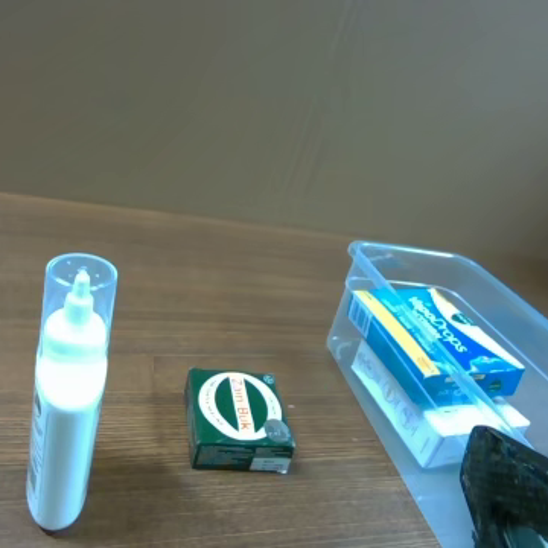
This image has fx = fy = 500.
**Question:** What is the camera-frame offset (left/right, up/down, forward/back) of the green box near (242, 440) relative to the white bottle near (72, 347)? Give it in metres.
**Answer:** 0.073 m to the right / 0.071 m down / 0.097 m forward

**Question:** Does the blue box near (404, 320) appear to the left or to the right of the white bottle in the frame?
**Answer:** right

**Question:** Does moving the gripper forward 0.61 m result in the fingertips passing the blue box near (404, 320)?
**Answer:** yes

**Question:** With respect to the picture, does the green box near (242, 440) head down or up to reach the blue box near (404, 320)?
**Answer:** up

